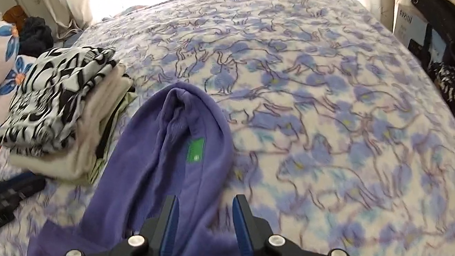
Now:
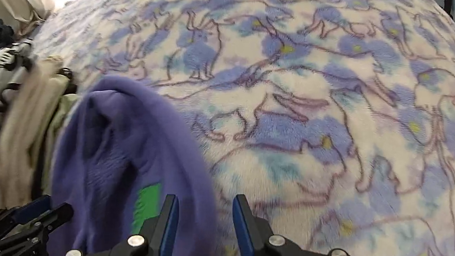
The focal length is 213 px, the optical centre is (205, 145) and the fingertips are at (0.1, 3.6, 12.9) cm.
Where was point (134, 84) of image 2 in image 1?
[196, 88]
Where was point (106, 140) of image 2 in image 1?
[177, 114]
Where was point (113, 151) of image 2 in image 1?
[180, 120]
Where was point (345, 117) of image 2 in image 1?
[300, 116]
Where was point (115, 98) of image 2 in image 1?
[186, 93]
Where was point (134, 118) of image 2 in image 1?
[194, 106]
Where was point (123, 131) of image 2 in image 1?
[188, 111]
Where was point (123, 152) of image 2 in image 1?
[186, 121]
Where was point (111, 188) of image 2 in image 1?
[176, 139]
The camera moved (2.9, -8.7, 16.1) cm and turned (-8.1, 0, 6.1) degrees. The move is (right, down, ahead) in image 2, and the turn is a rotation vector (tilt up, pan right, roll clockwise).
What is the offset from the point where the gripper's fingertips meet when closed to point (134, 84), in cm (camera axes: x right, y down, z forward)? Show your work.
Match in image 1: (196, 88)
Lens distortion: small
With the camera's turn undone = (196, 88) rotated by (8.1, 0, -6.1) degrees = (188, 56)
Parallax in x = 188 − 134 = 54 px
Pixels from centre = 188 − 205 = -17 px
Depth = (focal length × move right − pixels from centre × move ahead) / parallax = (213 × 2.9 − (-17) × 16.1) / 54 = (617.7 − (-273.7)) / 54 = 891.4 / 54 = 16.5 cm
Right of the camera ≈ -5.9 cm
Down from the camera ≈ -5.1 cm
Offset = (right, down, depth) − fingertips = (-5.9, -5.1, 16.5) − (0.1, 3.6, 12.9) = (-6.0, -8.7, 3.6) cm
If I closed now, would that point be between the fingertips? no
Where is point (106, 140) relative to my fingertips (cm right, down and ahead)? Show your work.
Match in image 1: (177, 114)
Lens distortion: too large to triangulate
Depth by eye ≈ 16.5 cm
Right of the camera ≈ -8.2 cm
Down from the camera ≈ -0.4 cm
Offset = (right, down, depth) − fingertips = (-8.2, -0.4, 16.5) − (0.1, 3.6, 12.9) = (-8.3, -4.0, 3.6) cm
If I closed now, would that point be between the fingertips? no
